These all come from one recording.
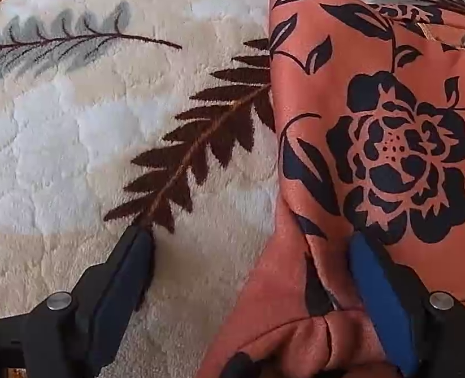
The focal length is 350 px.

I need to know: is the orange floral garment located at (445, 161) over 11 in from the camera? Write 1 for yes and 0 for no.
0

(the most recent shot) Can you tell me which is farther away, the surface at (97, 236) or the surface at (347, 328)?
The surface at (97, 236)

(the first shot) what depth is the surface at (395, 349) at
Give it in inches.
About 3.0 in

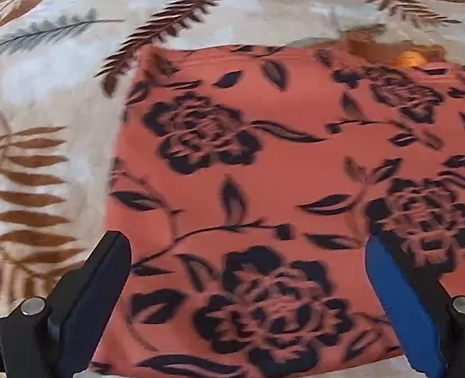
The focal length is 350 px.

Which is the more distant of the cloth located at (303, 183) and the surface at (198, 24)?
The surface at (198, 24)

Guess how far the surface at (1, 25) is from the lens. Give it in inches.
About 13.5 in

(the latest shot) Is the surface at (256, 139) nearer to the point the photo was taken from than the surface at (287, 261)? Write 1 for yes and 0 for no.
0

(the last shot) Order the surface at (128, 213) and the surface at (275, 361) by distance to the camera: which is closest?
The surface at (275, 361)

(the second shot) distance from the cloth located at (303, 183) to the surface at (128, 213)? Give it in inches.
About 4.1 in

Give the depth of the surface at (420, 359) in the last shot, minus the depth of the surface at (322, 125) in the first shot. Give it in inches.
-2.3 in

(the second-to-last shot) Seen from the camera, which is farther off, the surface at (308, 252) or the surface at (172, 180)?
The surface at (172, 180)

